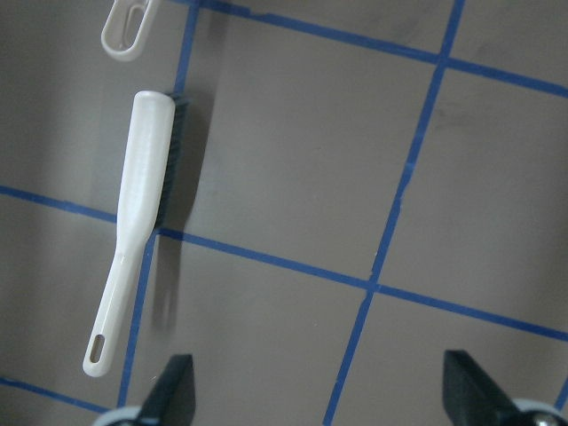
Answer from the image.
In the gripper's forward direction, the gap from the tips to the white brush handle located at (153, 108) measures 8.6 inches.
